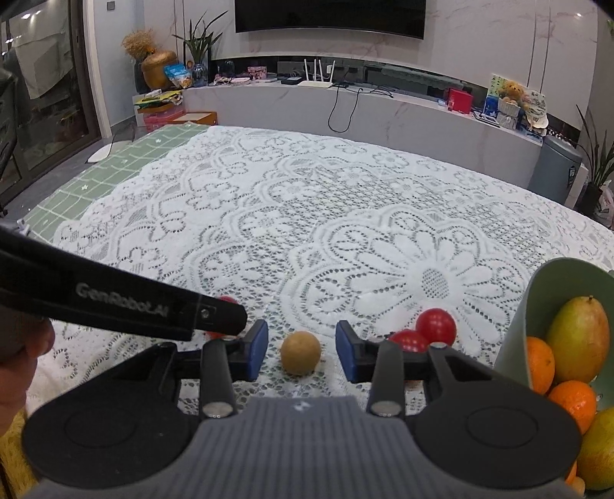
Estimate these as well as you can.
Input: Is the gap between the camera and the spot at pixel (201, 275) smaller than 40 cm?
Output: yes
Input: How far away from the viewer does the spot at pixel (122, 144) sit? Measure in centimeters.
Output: about 113.5 cm
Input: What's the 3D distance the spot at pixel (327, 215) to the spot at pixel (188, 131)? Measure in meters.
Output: about 0.441 m
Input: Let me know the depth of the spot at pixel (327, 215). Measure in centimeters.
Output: about 31.4 cm
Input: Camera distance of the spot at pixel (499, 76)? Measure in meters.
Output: about 1.162 m
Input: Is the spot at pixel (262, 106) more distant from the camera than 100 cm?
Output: yes
